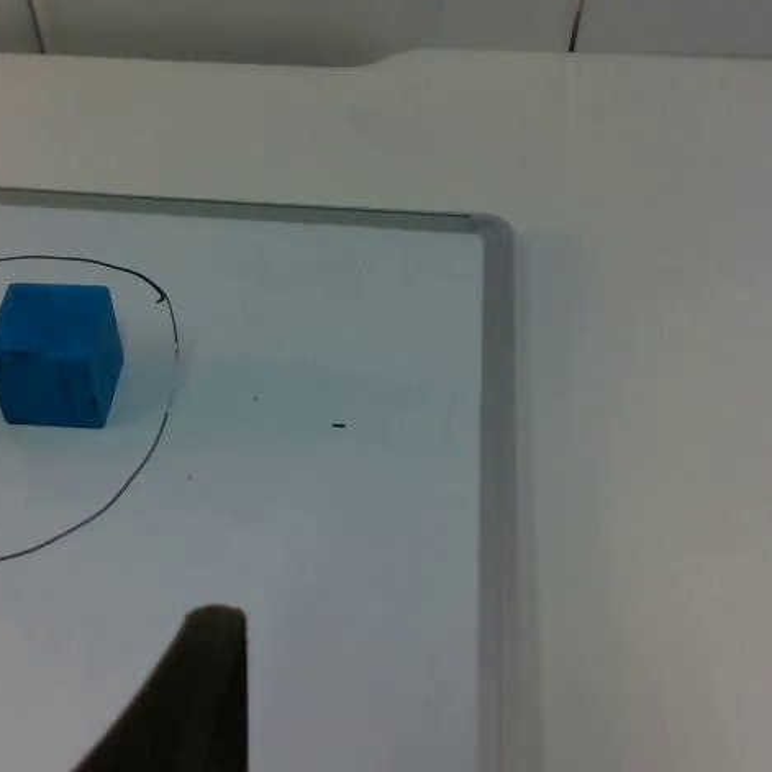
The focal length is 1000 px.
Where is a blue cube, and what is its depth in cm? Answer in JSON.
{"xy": [54, 346], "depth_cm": 45.6}
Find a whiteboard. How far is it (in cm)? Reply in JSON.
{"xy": [307, 492], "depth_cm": 46.2}
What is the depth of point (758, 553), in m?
0.438
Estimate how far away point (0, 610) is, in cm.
42.7
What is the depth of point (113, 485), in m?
0.469
